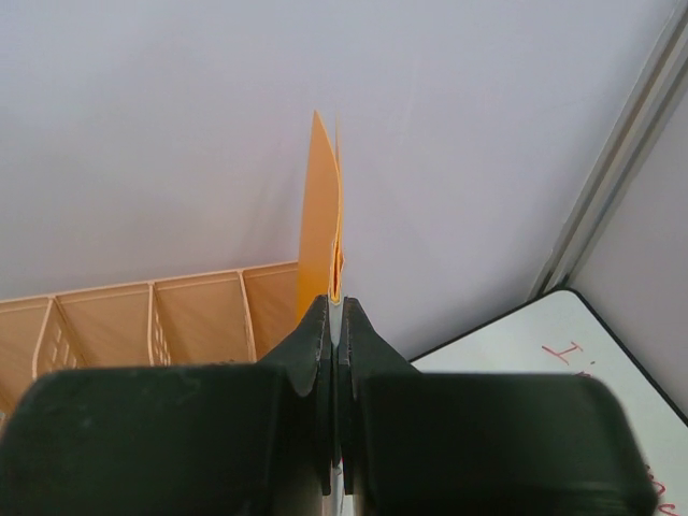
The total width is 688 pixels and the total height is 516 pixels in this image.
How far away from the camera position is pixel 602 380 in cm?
46.3

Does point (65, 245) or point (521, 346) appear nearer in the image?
point (65, 245)

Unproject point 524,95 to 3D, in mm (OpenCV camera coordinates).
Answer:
(171, -156, 401)

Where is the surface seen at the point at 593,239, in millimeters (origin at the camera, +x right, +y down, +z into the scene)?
(300, -22, 504)

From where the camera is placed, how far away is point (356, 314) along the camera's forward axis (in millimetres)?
125

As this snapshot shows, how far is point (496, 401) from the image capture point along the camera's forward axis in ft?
0.11

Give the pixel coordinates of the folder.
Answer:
(323, 204)

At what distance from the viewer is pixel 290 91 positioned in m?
0.36

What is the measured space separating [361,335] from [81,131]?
35.6 cm

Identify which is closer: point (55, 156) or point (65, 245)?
point (55, 156)

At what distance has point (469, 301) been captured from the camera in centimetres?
58.1

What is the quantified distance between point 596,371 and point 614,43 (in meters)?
0.34

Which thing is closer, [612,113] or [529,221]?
[612,113]

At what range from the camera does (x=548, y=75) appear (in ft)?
1.29

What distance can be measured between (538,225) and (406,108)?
0.785 feet

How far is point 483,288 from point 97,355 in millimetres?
461

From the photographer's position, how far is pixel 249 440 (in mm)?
33

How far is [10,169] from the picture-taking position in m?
0.36
